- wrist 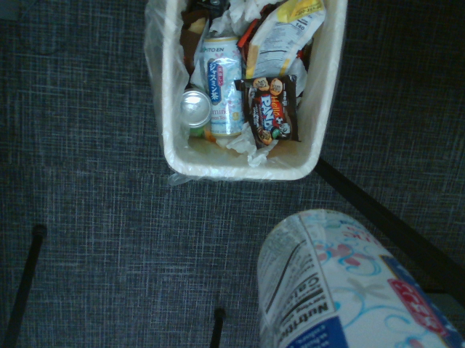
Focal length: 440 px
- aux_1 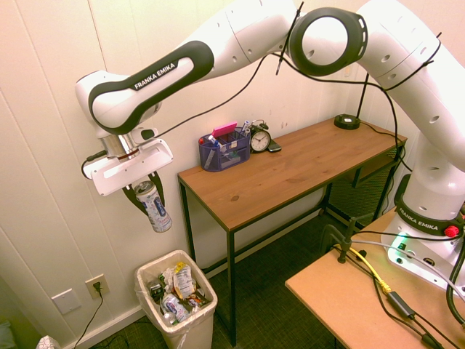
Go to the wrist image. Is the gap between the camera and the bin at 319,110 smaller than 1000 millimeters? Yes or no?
yes
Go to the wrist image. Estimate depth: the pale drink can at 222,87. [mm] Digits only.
618
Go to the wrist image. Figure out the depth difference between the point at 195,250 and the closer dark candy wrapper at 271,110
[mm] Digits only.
394
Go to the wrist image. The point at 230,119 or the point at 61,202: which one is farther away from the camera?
point at 61,202
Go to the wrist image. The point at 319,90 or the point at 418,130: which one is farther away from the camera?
point at 418,130
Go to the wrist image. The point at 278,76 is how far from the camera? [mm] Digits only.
645
